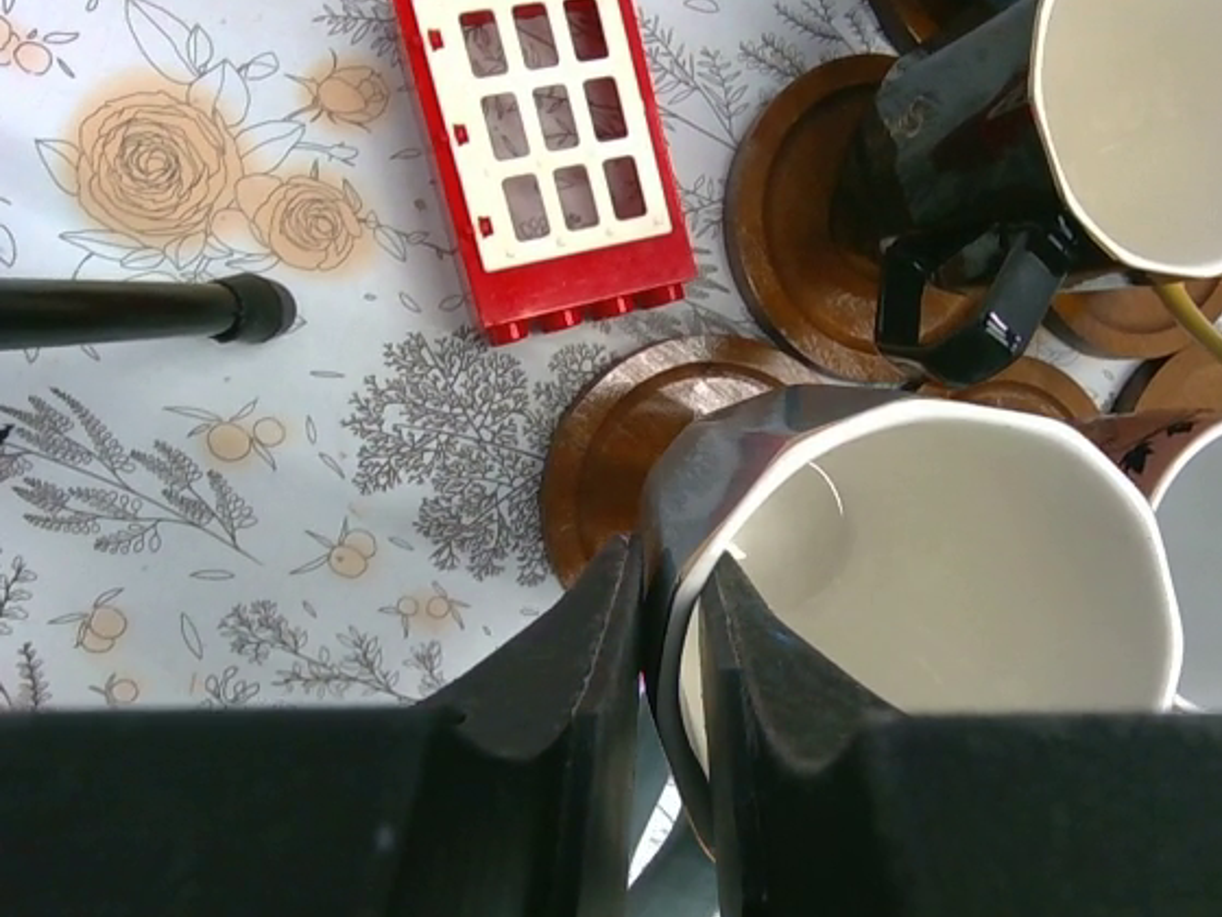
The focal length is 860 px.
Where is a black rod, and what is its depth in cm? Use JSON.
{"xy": [132, 311], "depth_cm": 17.9}
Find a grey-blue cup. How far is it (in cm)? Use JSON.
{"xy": [939, 562], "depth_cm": 18.3}
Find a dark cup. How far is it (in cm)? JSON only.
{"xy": [1157, 92], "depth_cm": 22.3}
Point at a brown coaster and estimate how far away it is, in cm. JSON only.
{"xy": [623, 442], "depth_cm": 26.9}
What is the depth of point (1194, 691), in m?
0.23
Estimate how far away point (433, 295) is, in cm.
25.7
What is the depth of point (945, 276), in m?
0.25
